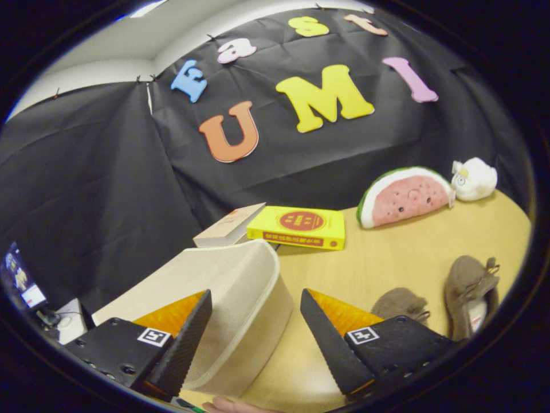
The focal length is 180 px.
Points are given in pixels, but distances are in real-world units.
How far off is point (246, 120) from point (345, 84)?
21.38 inches

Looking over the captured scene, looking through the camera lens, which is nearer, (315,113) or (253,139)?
(315,113)

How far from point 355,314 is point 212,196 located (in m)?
1.009

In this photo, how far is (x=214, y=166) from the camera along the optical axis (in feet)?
3.179

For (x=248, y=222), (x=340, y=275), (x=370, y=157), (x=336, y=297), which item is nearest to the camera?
(x=336, y=297)

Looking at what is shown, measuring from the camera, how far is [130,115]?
82.3 cm

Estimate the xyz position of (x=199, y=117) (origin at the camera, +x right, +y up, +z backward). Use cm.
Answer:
(-44.8, 62.7, -93.7)

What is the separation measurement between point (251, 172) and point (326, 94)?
1.897ft

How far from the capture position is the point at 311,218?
0.509 m

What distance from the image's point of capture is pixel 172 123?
960 millimetres

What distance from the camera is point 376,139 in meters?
0.644

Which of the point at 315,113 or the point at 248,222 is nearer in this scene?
the point at 248,222

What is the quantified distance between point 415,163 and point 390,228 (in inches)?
18.13

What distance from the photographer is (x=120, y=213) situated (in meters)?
0.737

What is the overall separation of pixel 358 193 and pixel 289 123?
1.559 ft

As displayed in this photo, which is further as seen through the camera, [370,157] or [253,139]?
[253,139]

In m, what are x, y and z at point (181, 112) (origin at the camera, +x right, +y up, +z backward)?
(-0.609, 0.731, -0.959)

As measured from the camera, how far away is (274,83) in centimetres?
71.2

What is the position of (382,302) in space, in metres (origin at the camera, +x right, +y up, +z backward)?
(0.173, -0.168, -0.213)

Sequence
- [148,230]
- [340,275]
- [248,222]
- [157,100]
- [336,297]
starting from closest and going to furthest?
[336,297], [340,275], [248,222], [148,230], [157,100]

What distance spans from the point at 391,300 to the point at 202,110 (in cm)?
126.3

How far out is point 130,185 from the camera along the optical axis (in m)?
0.809

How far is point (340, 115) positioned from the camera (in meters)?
0.673
